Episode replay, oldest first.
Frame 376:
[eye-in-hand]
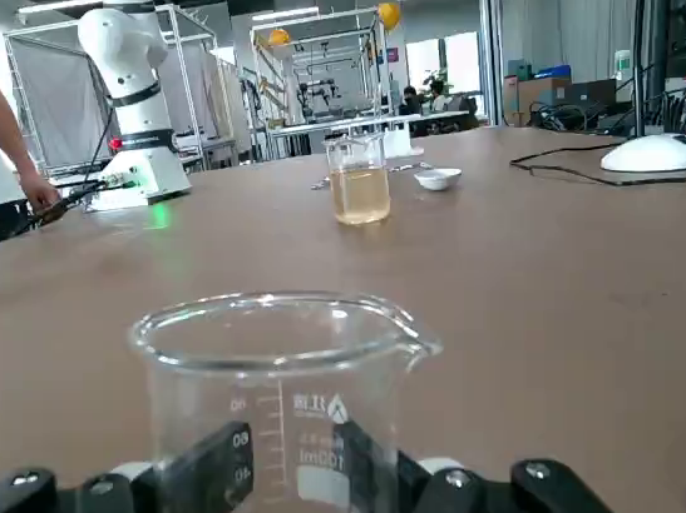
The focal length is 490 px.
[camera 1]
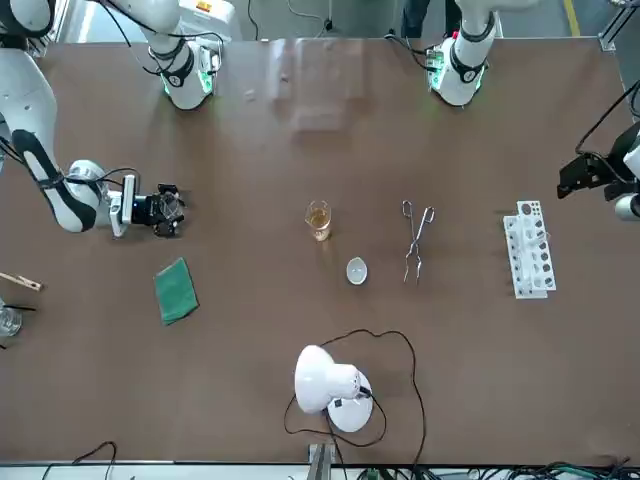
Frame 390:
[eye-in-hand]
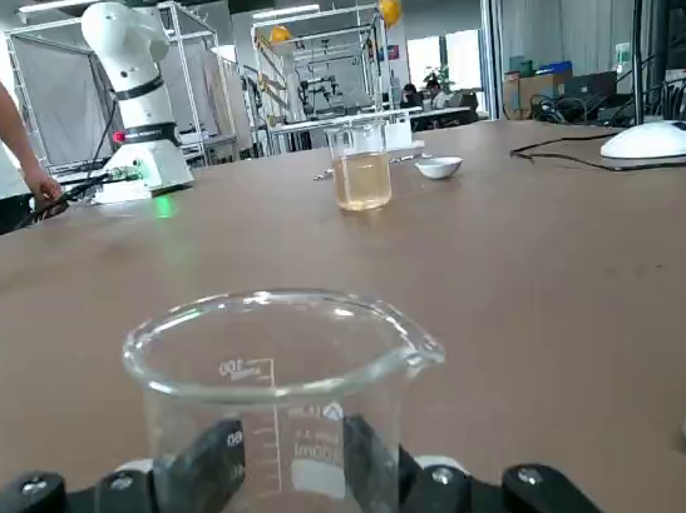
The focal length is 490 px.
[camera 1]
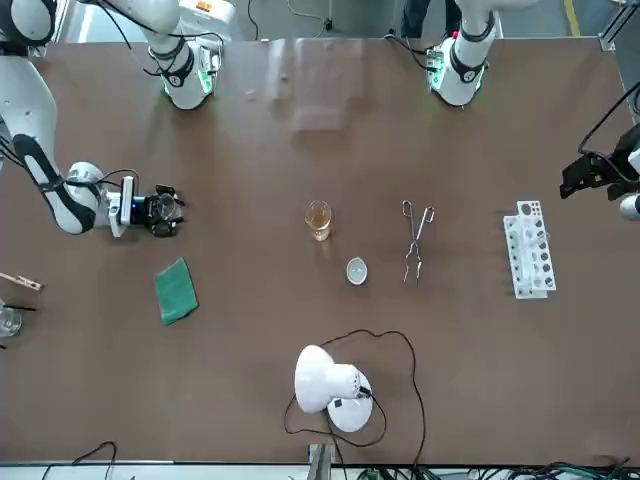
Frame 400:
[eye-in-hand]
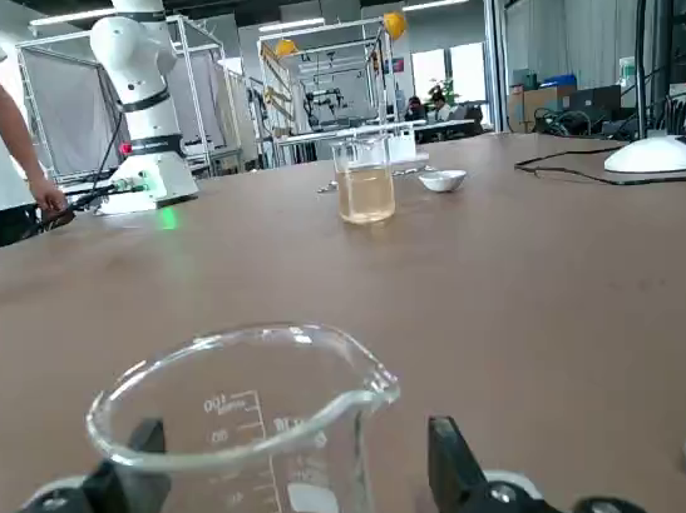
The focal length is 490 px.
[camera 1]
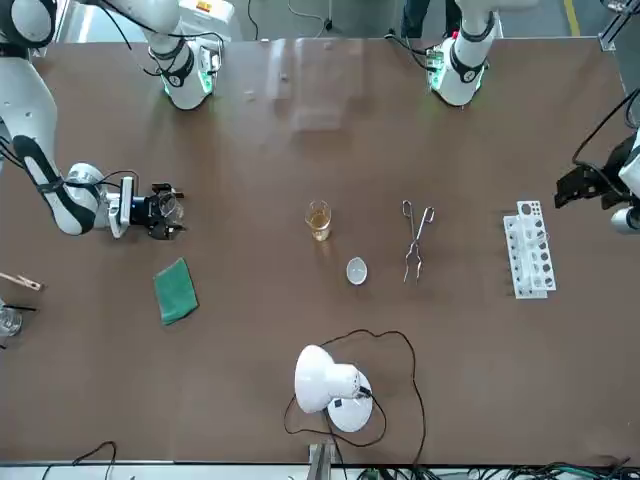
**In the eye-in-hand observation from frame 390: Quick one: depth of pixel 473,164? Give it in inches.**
31.9in

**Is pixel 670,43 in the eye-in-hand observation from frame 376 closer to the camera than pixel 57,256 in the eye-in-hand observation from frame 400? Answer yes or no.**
no

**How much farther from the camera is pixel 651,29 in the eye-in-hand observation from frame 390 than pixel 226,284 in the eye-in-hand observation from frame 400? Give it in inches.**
32.6in

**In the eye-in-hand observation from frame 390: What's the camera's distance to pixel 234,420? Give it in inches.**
3.8in

